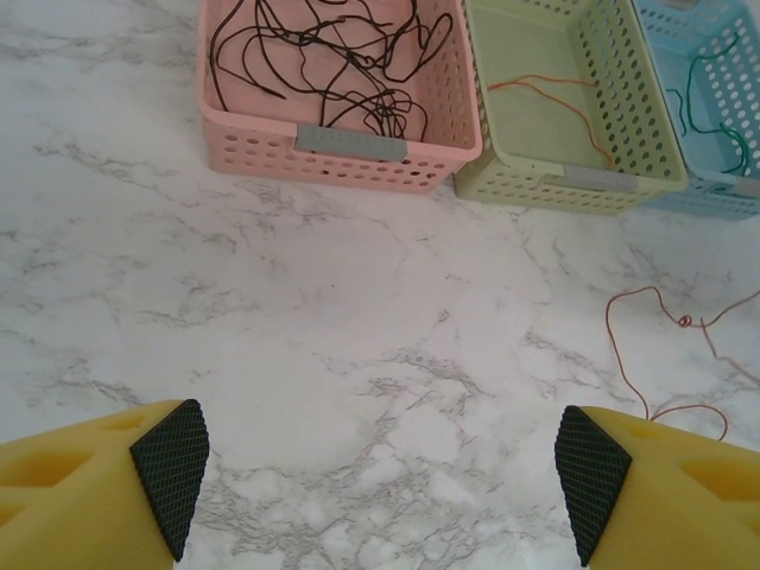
Question: gripper to the pink basket located at <267, 137>: go left or go right?
Answer: left

Question: How far must you still advance to be level with the pink basket located at <267, 137> in cm? Leave out the unit.
Answer: 25.7

Question: Homework: in the wrist camera image, how far above or below the gripper axis is the pink basket located at <267, 137> in cm?
Answer: 0.6 up

